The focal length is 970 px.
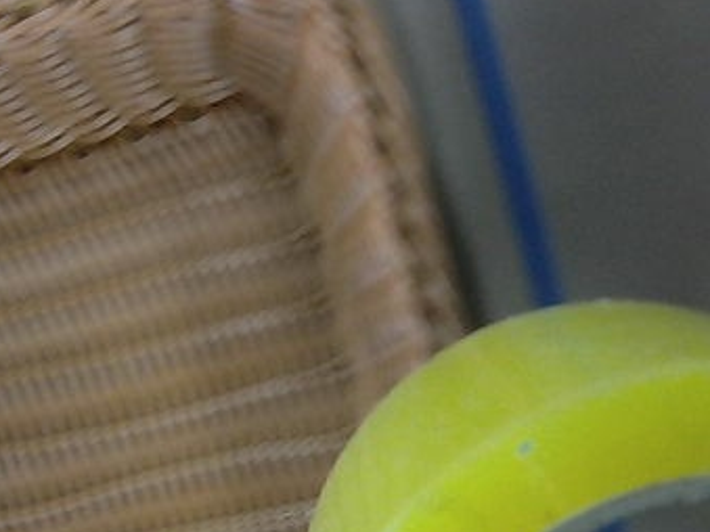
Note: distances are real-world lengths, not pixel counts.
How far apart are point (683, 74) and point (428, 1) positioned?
0.086m

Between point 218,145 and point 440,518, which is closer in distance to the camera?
point 440,518

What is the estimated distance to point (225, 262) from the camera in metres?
0.325

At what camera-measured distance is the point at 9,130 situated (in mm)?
308

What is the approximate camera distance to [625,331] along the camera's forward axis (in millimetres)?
147

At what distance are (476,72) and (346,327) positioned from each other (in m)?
0.095

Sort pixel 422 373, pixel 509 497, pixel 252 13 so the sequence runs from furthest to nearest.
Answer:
pixel 252 13 > pixel 422 373 > pixel 509 497

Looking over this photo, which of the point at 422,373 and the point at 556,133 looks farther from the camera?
the point at 556,133

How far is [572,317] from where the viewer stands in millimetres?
163

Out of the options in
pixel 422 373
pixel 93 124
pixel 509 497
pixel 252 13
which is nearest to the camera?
pixel 509 497

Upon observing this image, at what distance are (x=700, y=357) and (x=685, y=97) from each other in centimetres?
21.8

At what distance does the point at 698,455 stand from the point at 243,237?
221 mm

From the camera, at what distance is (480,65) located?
0.328 m

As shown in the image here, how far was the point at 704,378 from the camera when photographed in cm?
12.3

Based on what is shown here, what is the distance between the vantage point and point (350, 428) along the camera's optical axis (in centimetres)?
32.3

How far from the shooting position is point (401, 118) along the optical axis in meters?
0.270

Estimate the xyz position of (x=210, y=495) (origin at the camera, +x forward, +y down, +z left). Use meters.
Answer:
(0.322, 0.078, 0.049)

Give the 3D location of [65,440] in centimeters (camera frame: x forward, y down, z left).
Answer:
(32.7, 6.0, 10.0)

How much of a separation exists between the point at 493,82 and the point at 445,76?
16mm

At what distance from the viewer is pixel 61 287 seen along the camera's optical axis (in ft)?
1.067

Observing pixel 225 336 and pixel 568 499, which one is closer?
pixel 568 499

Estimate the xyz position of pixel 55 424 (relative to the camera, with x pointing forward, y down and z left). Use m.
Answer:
(0.327, 0.055, 0.104)

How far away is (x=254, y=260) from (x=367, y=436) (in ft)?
0.554
